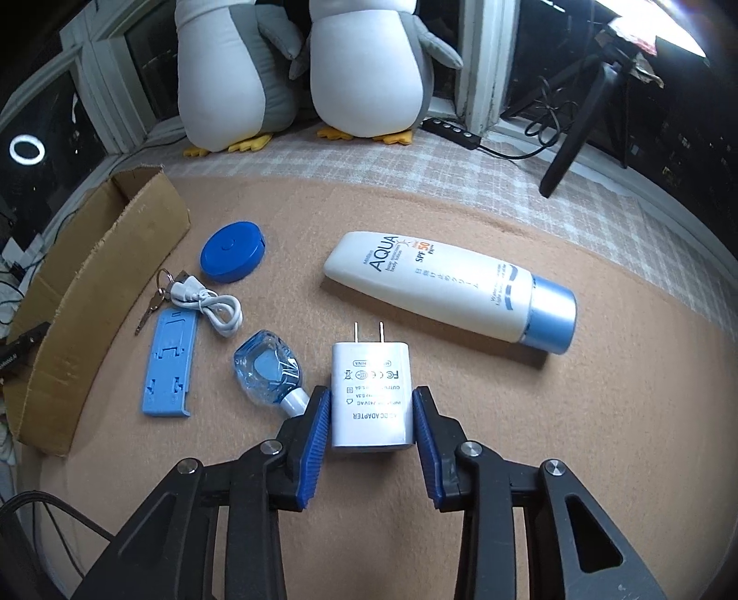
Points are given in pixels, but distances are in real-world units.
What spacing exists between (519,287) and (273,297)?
0.14 m

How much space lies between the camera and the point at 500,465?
0.220ft

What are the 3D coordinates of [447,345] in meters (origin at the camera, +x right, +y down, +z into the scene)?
(0.042, 0.013, 0.150)

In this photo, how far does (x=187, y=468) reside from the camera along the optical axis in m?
0.06

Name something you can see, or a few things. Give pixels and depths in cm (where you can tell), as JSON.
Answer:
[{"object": "ring", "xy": [160, 278]}, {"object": "white AC adapter", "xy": [371, 397], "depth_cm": 11.3}]

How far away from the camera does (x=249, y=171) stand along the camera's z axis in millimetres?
250

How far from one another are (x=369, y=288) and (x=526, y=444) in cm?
11.8

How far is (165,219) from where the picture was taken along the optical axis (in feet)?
0.58

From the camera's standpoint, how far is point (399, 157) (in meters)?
0.24

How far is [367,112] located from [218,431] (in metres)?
0.28

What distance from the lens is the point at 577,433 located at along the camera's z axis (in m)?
0.12

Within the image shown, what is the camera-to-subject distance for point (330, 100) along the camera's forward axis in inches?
8.50

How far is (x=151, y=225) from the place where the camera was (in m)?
0.16

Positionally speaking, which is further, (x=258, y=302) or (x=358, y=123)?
(x=358, y=123)

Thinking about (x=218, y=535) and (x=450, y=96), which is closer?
(x=218, y=535)

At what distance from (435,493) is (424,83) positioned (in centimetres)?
30.5

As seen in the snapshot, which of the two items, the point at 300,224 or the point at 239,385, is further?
the point at 300,224

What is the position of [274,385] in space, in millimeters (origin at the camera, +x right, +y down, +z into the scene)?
(-47, 32, 133)
